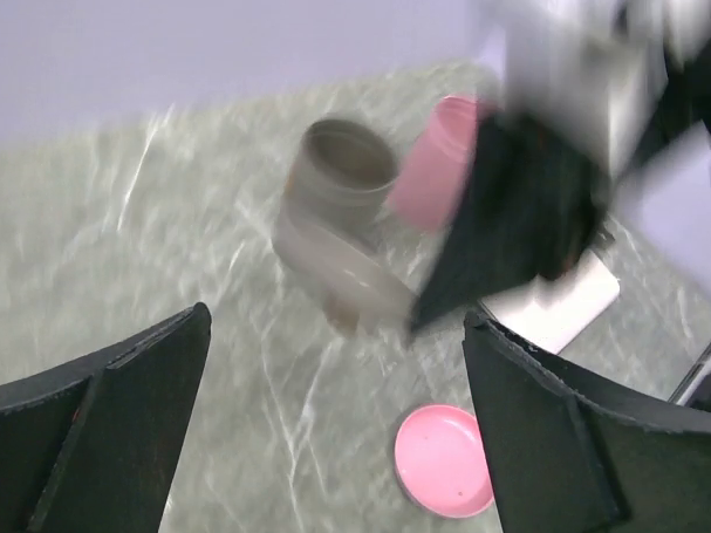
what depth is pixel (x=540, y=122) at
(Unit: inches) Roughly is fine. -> 8 in from the camera.
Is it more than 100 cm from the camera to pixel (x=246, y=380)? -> no
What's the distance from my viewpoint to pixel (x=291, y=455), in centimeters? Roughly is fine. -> Roughly 44 cm from the viewpoint.
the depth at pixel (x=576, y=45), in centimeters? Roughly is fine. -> 15 cm.
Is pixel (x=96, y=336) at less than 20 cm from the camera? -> no
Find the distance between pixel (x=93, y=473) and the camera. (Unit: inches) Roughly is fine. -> Roughly 3 in.
